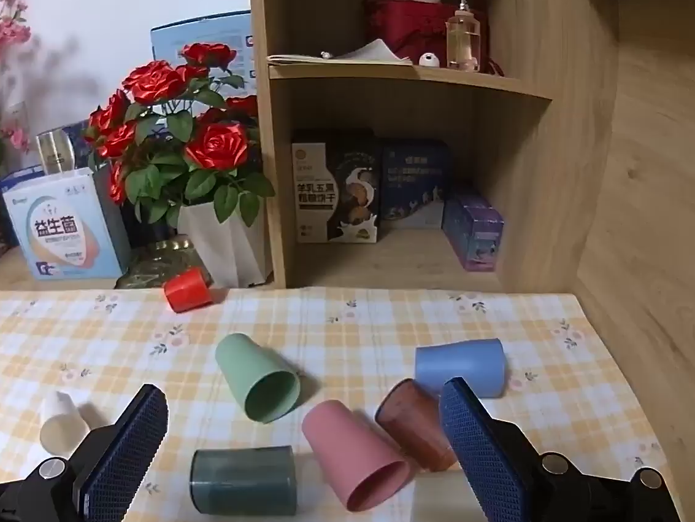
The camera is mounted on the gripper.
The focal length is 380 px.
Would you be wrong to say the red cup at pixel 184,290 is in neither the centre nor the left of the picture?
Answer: yes
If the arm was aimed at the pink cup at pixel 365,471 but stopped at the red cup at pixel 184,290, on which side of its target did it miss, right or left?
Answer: left
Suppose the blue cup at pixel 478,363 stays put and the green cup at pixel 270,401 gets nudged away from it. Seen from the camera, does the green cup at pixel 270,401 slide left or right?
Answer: left
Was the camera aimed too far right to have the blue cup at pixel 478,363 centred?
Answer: no
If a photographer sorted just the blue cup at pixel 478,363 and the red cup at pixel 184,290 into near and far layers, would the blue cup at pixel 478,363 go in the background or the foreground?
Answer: the foreground
